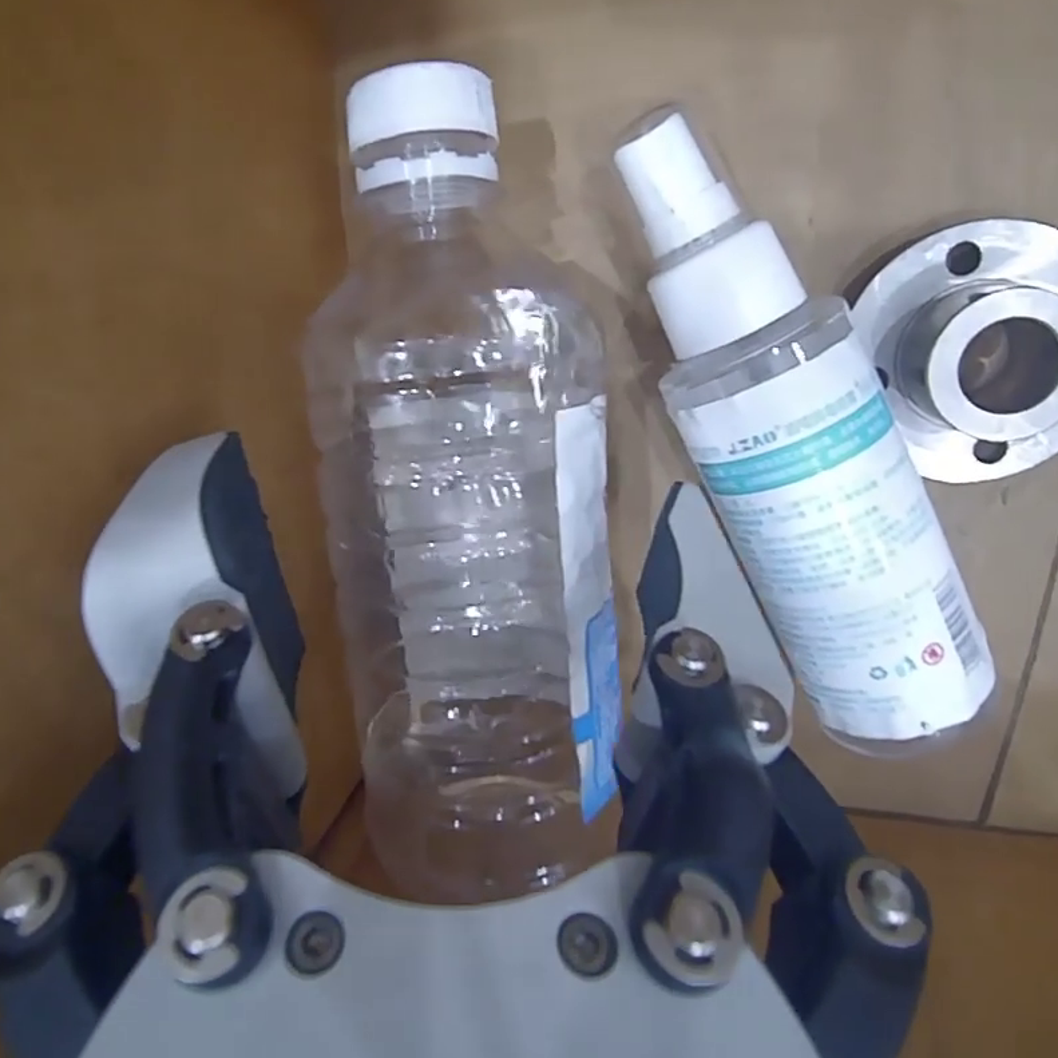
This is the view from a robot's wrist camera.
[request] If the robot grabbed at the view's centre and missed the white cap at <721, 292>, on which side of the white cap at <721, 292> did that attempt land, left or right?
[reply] left
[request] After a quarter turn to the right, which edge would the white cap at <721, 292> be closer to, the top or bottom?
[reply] bottom
